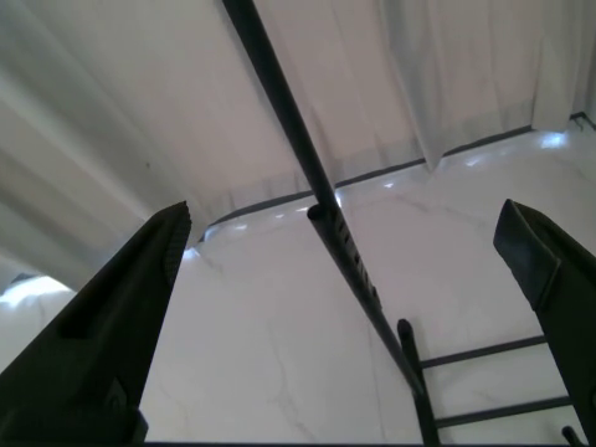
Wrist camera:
1. Please tell me whether the surface at (468, 142) or the surface at (14, 118) is farther from the camera.
the surface at (468, 142)
2. How do the surface at (36, 217) and the surface at (577, 91) compare, which is closer to the camera?
the surface at (577, 91)
3. Compute the depth of the surface at (299, 251) in camera coordinates. Give it in meters.
about 1.41 m
4. Taking depth into account, what's the distance between the surface at (36, 217) and the surface at (468, 142)? Give it in meters.
about 1.54 m
5. Work out how far the surface at (301, 248) is from the camera's viewpoint. Give it in meters.
about 1.41 m
6. how far away is the surface at (301, 248) from the surface at (14, 118)
Give it in meters.
about 0.93 m
7. Tell me the distance between the camera and the surface at (540, 31). Give it in meters.
about 1.12 m
